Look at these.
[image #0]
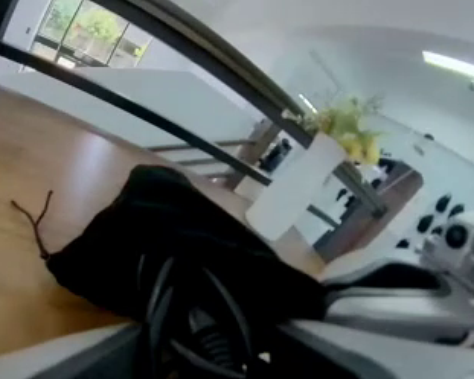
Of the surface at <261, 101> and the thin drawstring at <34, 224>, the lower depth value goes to the thin drawstring at <34, 224>.
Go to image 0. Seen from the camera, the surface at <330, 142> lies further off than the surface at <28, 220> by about 30.0cm.
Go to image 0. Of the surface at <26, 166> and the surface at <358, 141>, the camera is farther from the surface at <358, 141>.
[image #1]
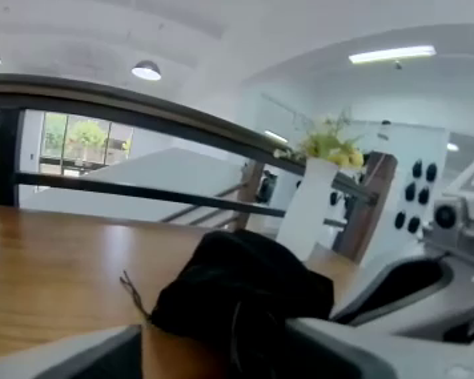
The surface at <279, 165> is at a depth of 72.1cm.
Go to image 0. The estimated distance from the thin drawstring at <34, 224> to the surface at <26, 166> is 10.0cm.
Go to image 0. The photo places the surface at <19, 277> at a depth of 11.7cm.
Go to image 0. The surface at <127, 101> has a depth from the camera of 48.9cm.
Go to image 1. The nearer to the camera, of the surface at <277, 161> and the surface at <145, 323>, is the surface at <145, 323>.
